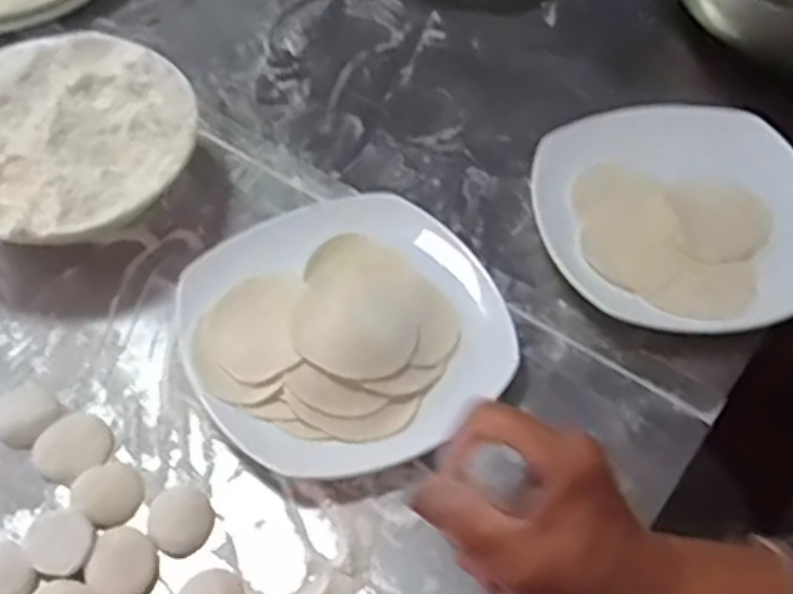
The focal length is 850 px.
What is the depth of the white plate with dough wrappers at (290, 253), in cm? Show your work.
Opposite edges: (203, 406), (484, 265)
Actual size ≈ 18.1 cm
Apparent size = sqrt((484 - 203)^2 + (406 - 265)^2) = 314 px
Distance from the camera = focal length * actual size / apparent size = 850 * 18.1 / 314 = 49.0 cm
